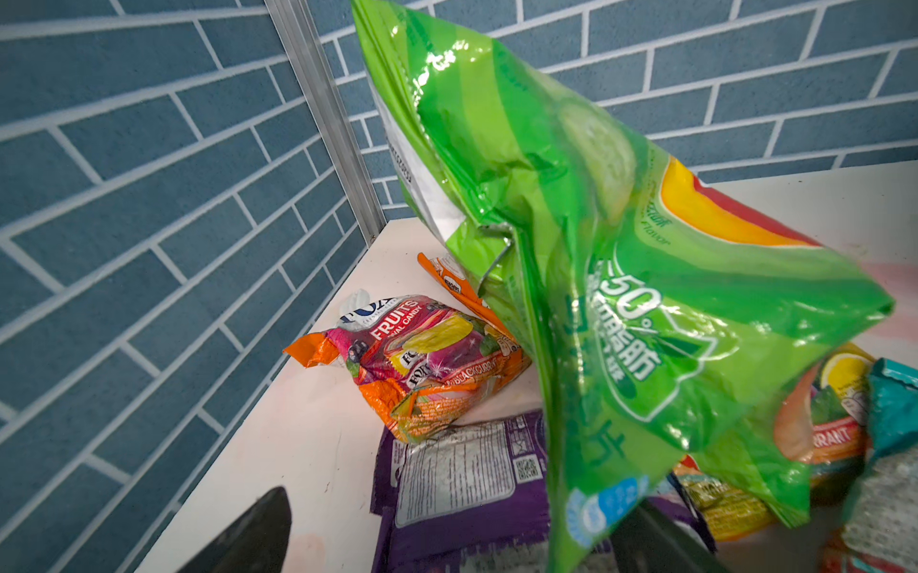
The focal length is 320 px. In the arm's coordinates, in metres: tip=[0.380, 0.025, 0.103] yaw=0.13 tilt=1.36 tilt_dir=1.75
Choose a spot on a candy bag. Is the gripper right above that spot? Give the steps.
Candy bag: pixel (428, 359)
Where the gripper would land: (469, 558)
Gap right in the image ≈ -0.019 m
Gap up in the image ≈ 0.097 m
Image right, in the arm's axes = (cos(yaw), sin(yaw)) = (cos(0.13), sin(0.13)) = (0.992, 0.130)
Image up, in the arm's axes = (-sin(yaw), cos(yaw)) = (-0.130, 0.992)
Move = gap right · image right + gap up · image up = -0.019 · (0.992, 0.130) + 0.097 · (-0.130, 0.992) = (-0.031, 0.094) m
New position = tip + move = (0.380, 0.025) + (-0.031, 0.094) = (0.349, 0.119) m
Distance to move = √((-0.031)² + 0.094²) = 0.099 m
Lined up (within 0.02 m)? 0.099 ≥ 0.02, so no
